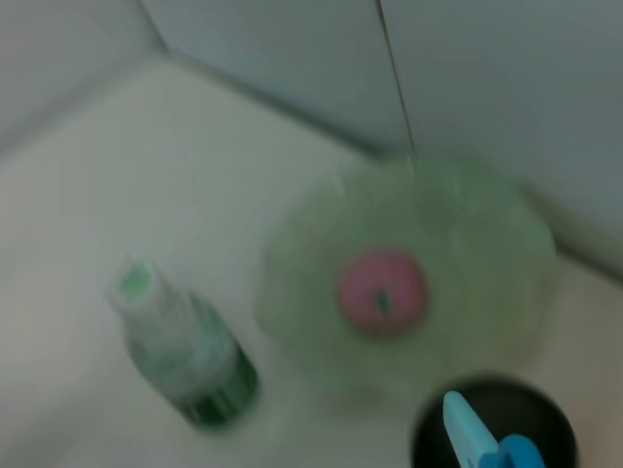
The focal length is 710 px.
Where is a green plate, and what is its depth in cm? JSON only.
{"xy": [471, 244], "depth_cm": 56.6}
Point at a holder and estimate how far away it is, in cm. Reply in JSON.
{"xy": [548, 434], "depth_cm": 36.8}
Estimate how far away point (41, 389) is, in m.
0.58
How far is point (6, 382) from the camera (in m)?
0.60
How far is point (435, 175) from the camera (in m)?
0.58
